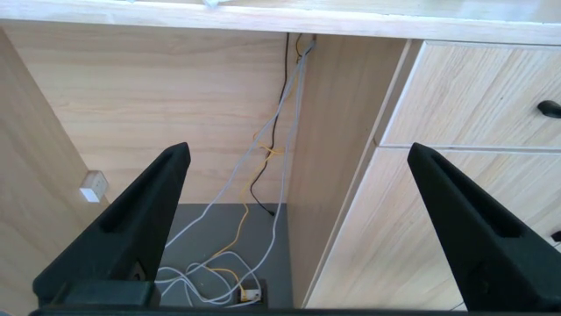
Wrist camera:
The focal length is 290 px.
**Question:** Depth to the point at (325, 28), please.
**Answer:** 245 millimeters.

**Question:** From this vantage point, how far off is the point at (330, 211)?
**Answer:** 517 millimeters.

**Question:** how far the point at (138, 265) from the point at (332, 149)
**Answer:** 455 millimeters.

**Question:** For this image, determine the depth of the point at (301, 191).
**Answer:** 815 millimeters.

